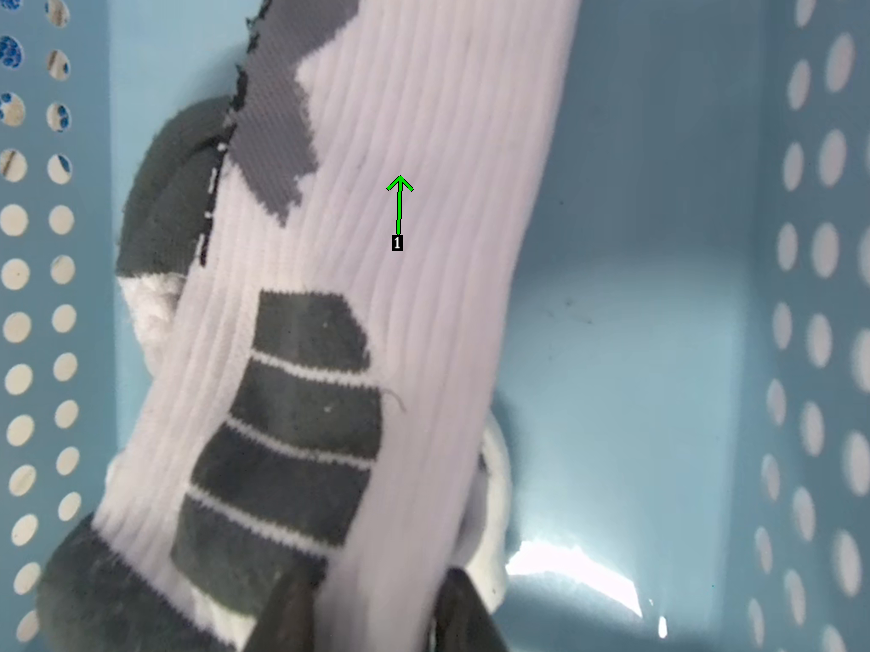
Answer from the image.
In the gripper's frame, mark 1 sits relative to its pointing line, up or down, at 5.2 cm up.
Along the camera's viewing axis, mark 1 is 11.8 cm out.
